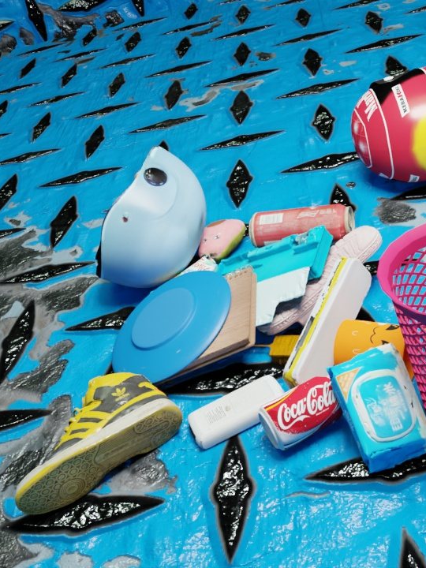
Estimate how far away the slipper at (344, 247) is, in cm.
112.1
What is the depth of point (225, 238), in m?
1.30
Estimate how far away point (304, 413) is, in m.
0.91
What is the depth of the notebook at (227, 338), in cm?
111.3
